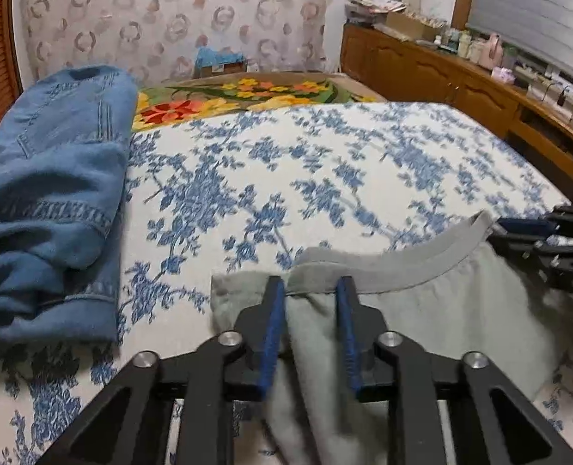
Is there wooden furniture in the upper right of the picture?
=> Yes, there is wooden furniture in the upper right.
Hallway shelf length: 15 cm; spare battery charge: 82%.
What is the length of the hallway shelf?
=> 15 cm
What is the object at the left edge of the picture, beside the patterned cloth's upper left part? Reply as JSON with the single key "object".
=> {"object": "folded blue denim clothing"}
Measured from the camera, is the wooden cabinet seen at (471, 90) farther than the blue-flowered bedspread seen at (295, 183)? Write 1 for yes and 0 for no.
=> 1
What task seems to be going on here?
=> Folding laundry
